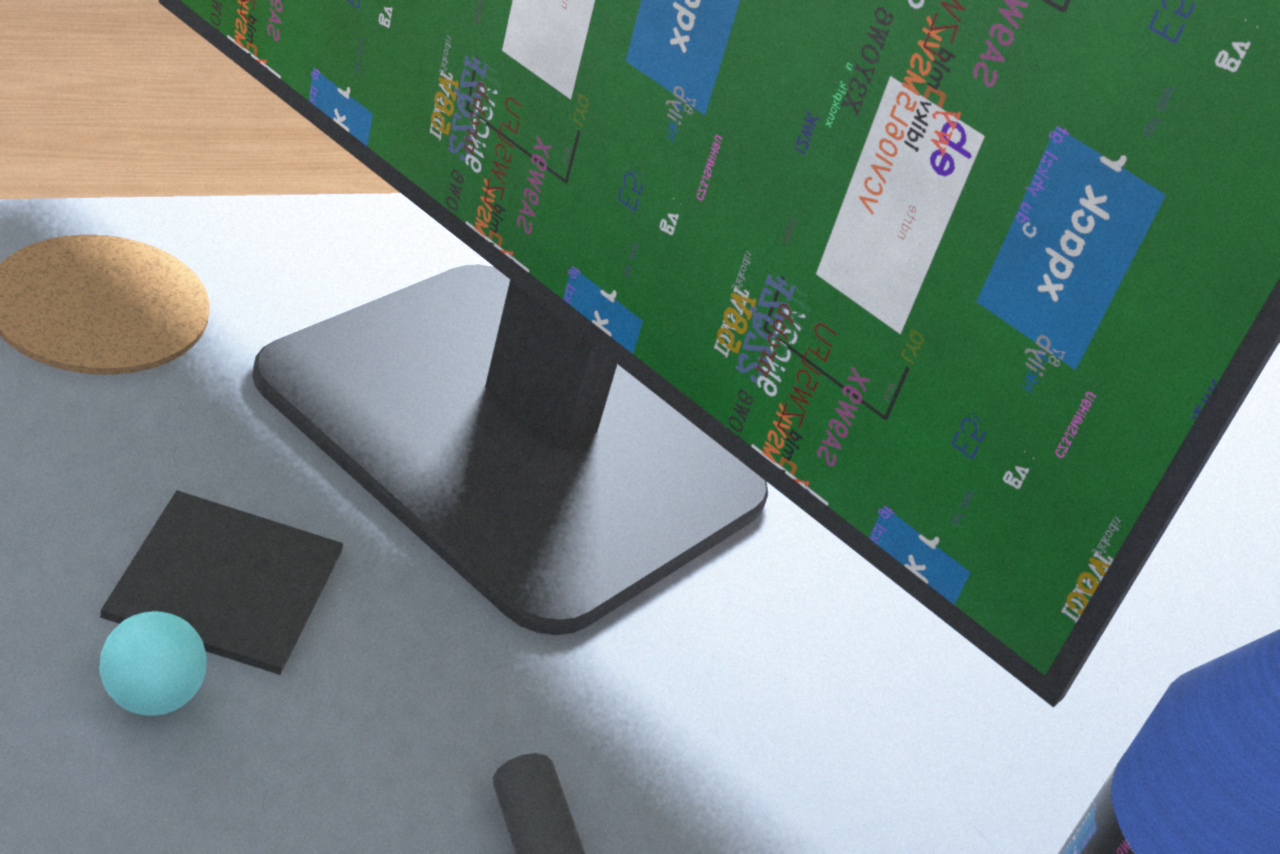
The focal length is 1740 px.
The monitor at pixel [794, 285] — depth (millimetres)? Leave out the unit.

686

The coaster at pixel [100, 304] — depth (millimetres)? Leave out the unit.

846

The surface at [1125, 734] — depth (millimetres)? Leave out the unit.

797

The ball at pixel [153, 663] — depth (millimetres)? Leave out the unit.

653

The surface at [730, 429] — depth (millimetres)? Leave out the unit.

739

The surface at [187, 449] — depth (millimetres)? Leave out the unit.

791

